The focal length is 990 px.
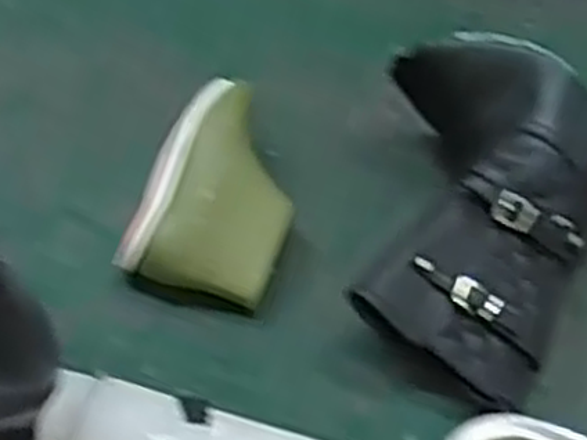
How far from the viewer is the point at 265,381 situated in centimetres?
59.8

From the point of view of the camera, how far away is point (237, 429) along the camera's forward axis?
0.509 meters

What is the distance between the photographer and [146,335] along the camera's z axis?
1.992 ft

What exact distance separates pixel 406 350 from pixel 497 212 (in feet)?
0.342

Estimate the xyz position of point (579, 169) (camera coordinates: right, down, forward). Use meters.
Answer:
(0.181, -0.032, 0.631)

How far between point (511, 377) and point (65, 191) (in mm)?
316

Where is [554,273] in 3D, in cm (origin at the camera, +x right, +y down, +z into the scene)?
(15.9, 3.3, 60.8)

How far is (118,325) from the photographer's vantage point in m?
0.608

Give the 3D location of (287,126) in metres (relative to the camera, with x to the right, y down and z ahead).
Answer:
(-0.005, -0.069, 0.734)

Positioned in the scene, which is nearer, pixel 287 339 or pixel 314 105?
pixel 287 339

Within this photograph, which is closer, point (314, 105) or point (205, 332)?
point (205, 332)

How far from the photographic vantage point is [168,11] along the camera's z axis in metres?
0.846

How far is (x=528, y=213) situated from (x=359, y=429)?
16.9 centimetres

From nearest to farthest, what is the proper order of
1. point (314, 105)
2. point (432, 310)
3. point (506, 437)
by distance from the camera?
point (506, 437) → point (432, 310) → point (314, 105)

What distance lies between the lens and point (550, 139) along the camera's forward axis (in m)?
0.633

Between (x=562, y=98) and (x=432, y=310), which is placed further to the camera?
(x=562, y=98)

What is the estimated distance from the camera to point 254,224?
61.8 cm

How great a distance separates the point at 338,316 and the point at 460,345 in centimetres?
9.0

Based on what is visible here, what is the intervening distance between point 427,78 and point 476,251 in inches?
5.54

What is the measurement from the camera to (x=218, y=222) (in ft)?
2.014

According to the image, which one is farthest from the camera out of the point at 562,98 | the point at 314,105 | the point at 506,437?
the point at 314,105

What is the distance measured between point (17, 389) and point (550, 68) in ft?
1.310

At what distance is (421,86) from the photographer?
678 millimetres
